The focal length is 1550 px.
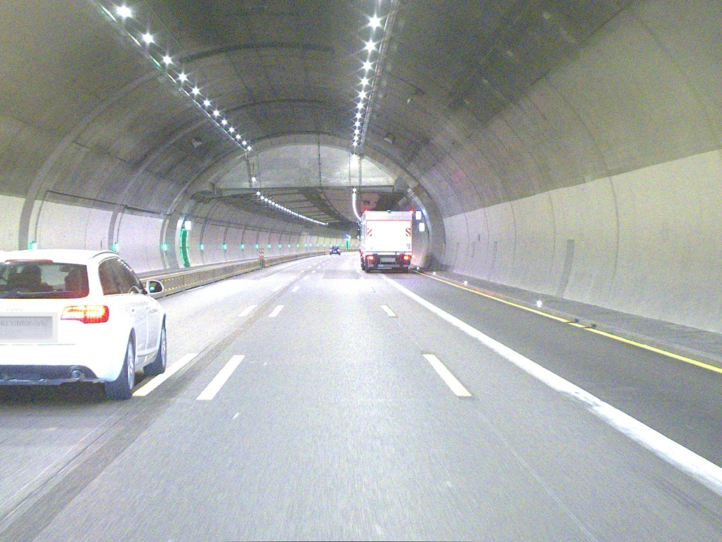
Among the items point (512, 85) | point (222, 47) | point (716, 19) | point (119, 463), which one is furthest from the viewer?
point (222, 47)

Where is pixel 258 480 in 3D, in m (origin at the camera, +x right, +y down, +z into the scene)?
(-0.66, 1.35, 10.05)

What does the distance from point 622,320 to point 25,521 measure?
22592 millimetres

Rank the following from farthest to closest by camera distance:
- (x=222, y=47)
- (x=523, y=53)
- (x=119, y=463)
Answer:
1. (x=222, y=47)
2. (x=523, y=53)
3. (x=119, y=463)

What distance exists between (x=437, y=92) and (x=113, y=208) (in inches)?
782

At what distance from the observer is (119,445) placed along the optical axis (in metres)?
11.8

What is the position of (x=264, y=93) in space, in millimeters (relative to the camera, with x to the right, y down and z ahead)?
(-4187, -7659, 67214)

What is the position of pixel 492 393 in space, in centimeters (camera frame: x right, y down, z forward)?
(135, 125, 1590)

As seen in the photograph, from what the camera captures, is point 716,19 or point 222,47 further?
point 222,47

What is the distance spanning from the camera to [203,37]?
4759 centimetres

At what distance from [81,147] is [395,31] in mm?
13946

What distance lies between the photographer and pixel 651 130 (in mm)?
30348

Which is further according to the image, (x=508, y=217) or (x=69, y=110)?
(x=508, y=217)

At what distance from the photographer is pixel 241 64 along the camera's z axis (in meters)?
56.1

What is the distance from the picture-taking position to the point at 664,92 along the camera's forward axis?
2793cm

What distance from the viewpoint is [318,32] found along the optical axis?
48.3 meters

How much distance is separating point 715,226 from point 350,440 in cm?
1650

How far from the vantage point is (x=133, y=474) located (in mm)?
10176

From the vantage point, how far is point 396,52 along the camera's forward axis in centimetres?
4702

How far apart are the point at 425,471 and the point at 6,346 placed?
433 cm

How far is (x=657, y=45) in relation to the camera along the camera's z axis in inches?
1022

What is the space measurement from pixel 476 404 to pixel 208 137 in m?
62.0

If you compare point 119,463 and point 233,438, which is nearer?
point 119,463
